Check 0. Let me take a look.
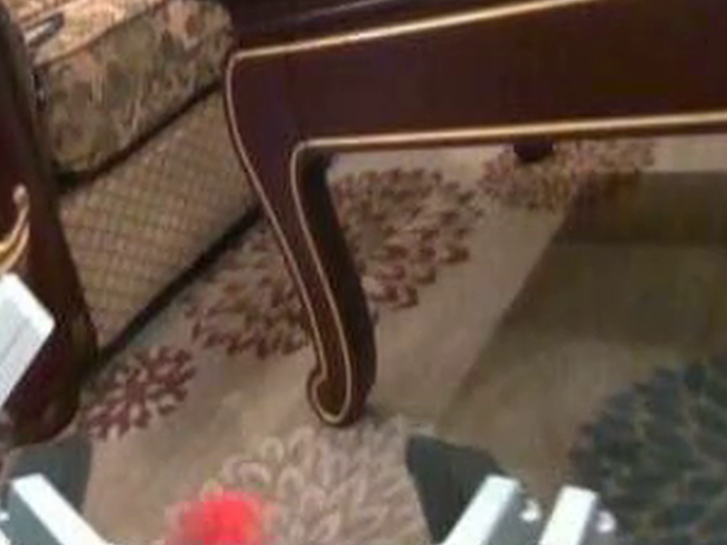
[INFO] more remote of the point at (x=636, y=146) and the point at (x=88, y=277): The point at (x=636, y=146).
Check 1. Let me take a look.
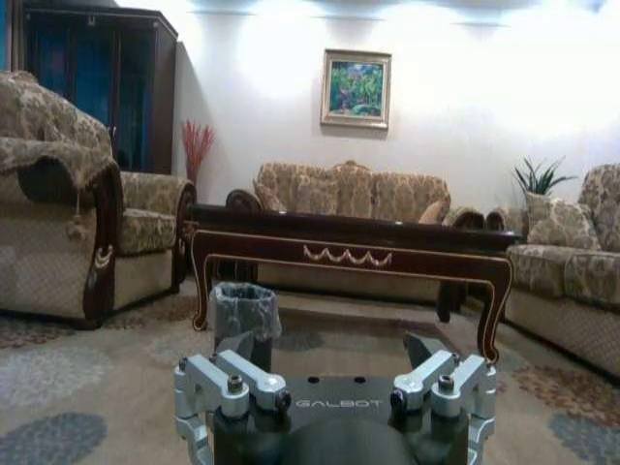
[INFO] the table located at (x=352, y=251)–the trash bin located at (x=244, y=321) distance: 69.9 centimeters.
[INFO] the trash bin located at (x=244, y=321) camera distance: 106.4 centimeters.
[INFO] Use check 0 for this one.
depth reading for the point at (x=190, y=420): 118.8 centimeters.
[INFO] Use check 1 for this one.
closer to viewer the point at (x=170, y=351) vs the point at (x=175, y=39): The point at (x=170, y=351).
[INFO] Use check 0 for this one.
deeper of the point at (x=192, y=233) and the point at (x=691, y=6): The point at (x=192, y=233).
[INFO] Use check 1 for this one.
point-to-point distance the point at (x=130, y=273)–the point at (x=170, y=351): 62.9 centimeters.
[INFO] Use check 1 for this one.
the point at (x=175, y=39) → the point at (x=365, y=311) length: 326.9 centimeters.
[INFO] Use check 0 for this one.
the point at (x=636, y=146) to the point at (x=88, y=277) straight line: 97.9 centimeters.
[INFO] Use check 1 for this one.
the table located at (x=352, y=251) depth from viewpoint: 159.2 centimeters.
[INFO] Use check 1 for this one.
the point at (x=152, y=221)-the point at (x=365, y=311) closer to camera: The point at (x=152, y=221).
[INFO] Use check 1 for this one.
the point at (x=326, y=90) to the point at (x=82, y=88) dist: 270.1 centimeters.
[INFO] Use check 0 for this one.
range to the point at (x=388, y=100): 86.2 centimeters.
